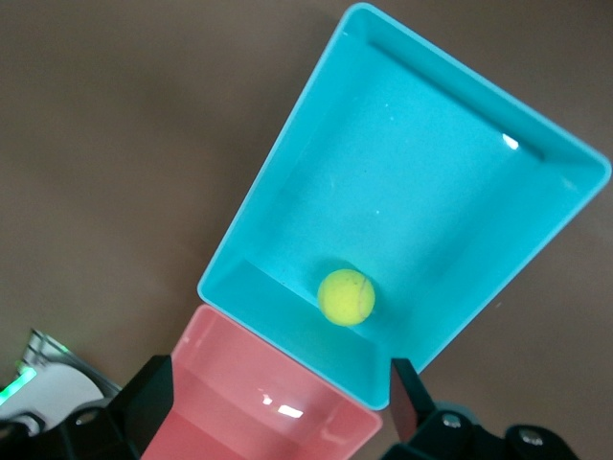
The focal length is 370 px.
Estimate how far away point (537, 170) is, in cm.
38.1
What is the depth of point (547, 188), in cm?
34.6
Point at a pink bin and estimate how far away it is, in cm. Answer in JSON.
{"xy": [250, 404], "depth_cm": 56.9}
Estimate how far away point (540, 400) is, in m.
0.468
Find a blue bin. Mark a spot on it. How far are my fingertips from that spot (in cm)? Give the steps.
Where the fingertips would meet: pixel (284, 366), depth ≈ 16.4 cm
Blue bin: pixel (407, 174), depth ≈ 41.4 cm
Forward = object depth - fingertip depth = 41.4 - 16.4 = 25.0 cm
Right of the fingertips ≈ 12.1 cm
Down from the fingertips ≈ -12.3 cm
Total distance = √(forward² + right² + down²) = √(25.0² + 12.1² + (-12.3)²) = 30.4 cm
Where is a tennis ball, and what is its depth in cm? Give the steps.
Pixel: (346, 296)
Edges: (318, 297), (374, 297)
Apparent size = 374 - 318 = 56 px
Actual size ≈ 6.5 cm
Distance from the camera = focal length · actual size / apparent size = 370 · 6.5 / 56 = 42.9 cm
